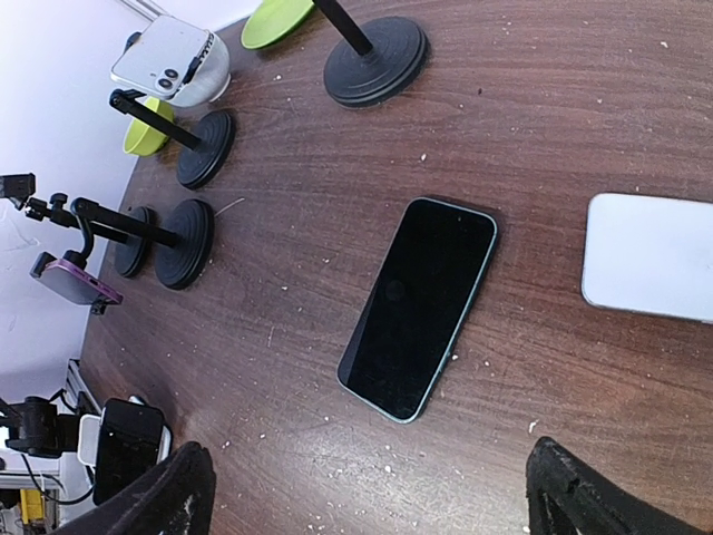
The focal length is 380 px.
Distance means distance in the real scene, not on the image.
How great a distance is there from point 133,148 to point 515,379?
601 mm

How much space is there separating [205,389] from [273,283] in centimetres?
13.8

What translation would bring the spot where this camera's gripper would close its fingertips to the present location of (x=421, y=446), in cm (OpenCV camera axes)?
(3.8, 6.5, 13.5)

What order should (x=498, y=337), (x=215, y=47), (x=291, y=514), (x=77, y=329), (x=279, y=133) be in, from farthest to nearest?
(x=77, y=329), (x=215, y=47), (x=279, y=133), (x=291, y=514), (x=498, y=337)

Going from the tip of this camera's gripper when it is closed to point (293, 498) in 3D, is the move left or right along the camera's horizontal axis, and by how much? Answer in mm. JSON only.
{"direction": "left", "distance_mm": 57}

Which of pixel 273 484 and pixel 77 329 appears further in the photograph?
pixel 77 329

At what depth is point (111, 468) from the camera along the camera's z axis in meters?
0.31

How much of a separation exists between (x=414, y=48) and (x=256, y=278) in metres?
0.26

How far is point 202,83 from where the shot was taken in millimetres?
436

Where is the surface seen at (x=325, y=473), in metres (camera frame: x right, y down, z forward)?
(-0.027, 0.158, 0.257)

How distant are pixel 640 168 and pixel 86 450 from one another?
56.1cm

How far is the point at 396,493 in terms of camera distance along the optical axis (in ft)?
0.74

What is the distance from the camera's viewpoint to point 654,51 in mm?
197

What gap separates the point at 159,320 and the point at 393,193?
333mm

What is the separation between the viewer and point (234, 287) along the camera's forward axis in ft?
1.18

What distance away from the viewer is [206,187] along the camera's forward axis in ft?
1.43

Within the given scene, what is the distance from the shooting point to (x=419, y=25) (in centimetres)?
32.3

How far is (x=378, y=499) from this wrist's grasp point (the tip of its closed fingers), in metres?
0.18

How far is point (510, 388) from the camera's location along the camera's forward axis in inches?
8.22

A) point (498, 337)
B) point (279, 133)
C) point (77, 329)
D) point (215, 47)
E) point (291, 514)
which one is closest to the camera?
point (498, 337)

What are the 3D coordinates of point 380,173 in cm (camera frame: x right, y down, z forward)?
(1.5, -7.4, 30.1)

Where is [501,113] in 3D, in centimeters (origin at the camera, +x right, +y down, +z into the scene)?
(10.6, -11.4, 25.6)

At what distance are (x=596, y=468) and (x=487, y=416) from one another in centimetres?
7.7

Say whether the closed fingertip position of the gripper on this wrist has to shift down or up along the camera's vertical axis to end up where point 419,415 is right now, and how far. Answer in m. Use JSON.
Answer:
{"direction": "down", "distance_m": 0.044}

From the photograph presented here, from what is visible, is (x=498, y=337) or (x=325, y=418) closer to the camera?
(x=498, y=337)

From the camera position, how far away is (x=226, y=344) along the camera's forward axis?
34.6cm

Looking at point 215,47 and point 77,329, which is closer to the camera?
point 215,47
